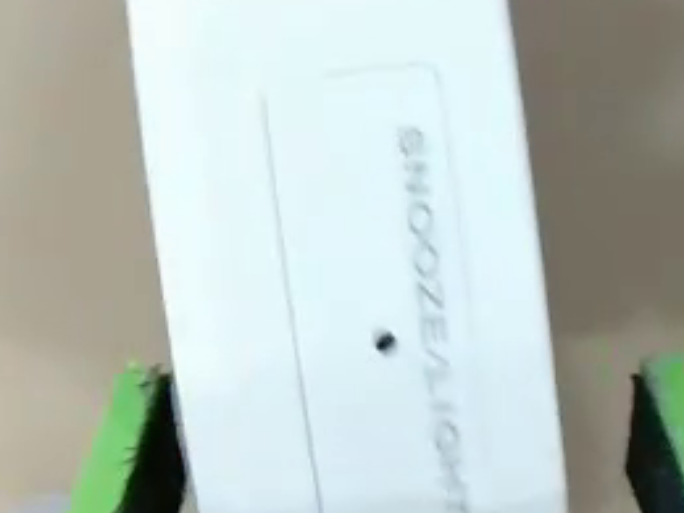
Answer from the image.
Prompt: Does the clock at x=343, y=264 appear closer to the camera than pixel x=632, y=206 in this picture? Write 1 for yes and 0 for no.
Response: 1

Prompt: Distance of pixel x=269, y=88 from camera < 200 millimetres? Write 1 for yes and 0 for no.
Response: 1

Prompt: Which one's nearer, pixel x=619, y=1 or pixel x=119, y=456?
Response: pixel x=119, y=456

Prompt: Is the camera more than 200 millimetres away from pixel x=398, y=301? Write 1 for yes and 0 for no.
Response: 0

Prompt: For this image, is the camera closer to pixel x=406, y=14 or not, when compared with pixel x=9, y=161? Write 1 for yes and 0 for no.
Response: 1

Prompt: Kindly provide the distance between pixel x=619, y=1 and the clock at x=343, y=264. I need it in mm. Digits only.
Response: 96

